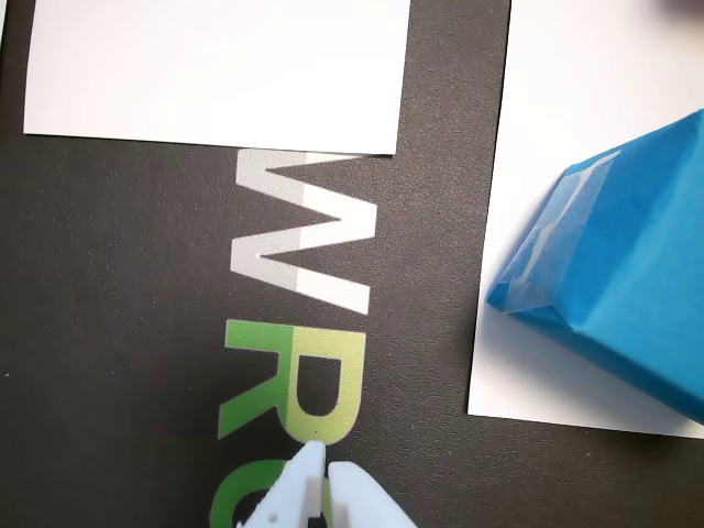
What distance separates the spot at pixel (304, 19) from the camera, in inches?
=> That's 4.8 inches.
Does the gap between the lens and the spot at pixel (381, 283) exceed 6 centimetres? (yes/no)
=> yes
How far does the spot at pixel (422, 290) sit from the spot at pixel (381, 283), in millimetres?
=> It comes to 14 millimetres.
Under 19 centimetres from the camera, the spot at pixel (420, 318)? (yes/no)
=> yes
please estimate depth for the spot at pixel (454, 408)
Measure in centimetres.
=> I'd say 13.0 centimetres.
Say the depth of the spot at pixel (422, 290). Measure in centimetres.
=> The depth is 12.7 centimetres.
